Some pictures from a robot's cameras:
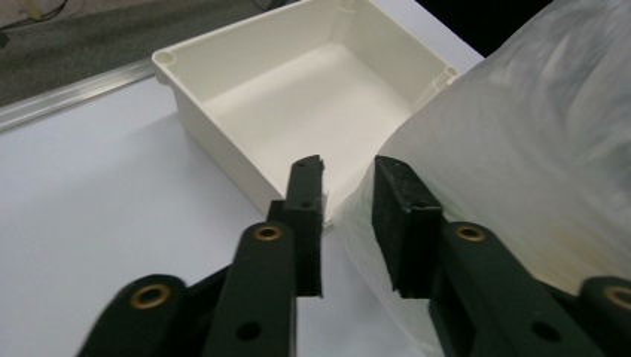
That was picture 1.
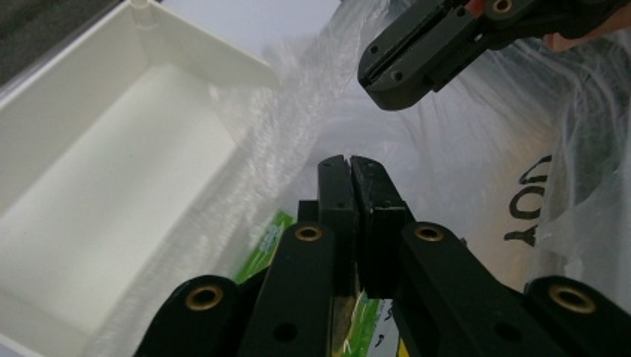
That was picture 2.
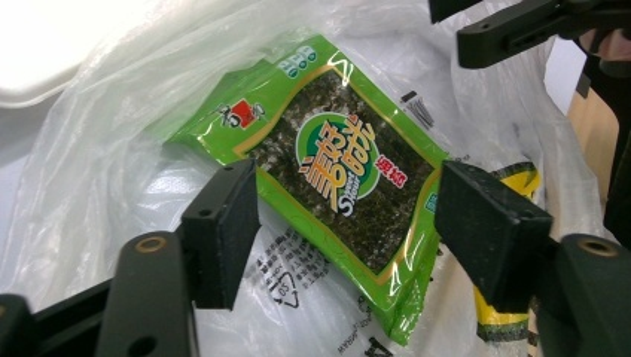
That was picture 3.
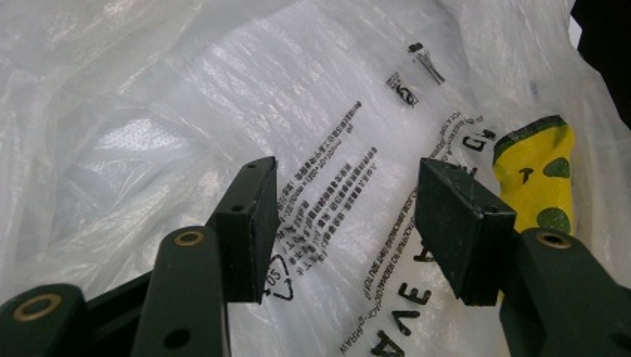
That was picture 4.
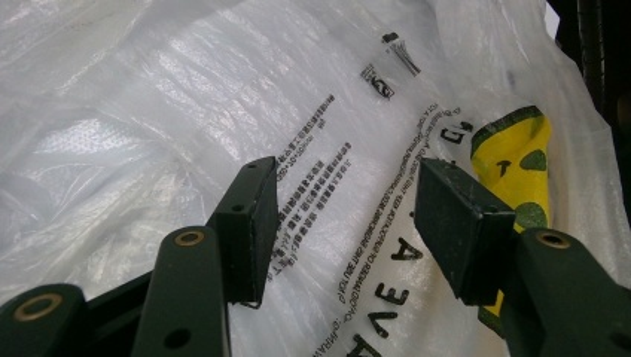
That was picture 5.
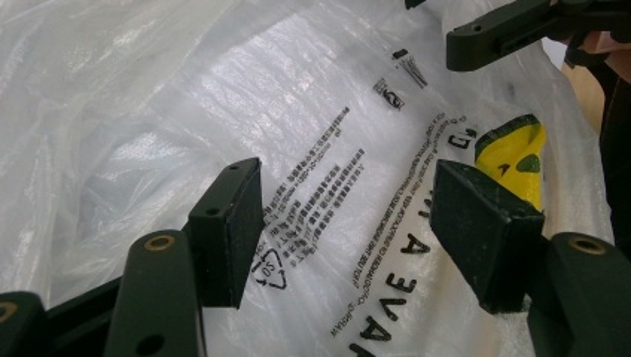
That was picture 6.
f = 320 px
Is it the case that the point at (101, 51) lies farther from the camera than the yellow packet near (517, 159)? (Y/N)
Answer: N
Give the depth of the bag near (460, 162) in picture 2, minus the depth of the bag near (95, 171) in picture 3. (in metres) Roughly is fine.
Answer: 0.27
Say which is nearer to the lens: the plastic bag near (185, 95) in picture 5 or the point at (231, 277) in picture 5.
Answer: point at (231, 277) in picture 5
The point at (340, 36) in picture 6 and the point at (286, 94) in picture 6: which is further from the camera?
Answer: point at (340, 36) in picture 6
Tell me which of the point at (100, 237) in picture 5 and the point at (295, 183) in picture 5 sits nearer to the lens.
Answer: point at (100, 237) in picture 5
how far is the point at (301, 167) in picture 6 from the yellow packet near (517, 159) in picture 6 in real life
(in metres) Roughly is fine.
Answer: 0.11
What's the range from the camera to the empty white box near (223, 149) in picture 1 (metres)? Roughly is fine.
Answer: 0.29
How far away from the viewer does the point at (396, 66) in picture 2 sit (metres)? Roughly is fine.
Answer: 0.11
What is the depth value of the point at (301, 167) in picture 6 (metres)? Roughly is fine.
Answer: 0.16
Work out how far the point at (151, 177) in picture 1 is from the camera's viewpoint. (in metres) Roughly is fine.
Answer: 0.31
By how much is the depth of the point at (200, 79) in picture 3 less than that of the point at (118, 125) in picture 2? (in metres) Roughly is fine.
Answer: 0.18
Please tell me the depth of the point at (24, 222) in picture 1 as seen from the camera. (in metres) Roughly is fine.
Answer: 0.27
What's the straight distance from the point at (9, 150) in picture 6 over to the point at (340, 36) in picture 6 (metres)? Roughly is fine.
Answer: 0.17
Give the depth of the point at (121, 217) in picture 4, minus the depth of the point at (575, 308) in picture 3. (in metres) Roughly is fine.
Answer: 0.05
